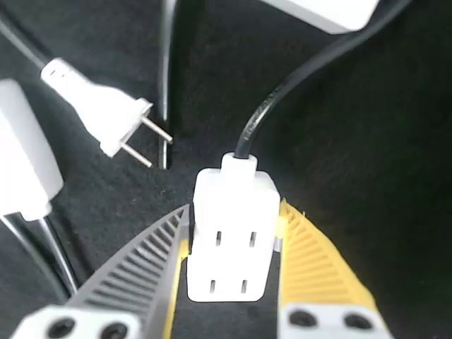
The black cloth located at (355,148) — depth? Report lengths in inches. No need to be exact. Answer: It's 5 in away.
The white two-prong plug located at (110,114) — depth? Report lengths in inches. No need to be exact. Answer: It's 5 in away.
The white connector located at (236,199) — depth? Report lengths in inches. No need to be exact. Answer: It's 5 in away.
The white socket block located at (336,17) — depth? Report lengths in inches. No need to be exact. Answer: It's 4 in away.
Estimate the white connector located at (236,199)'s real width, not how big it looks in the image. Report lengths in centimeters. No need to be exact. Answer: Looks like 3 cm.
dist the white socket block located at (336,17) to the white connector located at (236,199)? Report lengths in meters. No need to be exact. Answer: Straight line: 0.07 m.
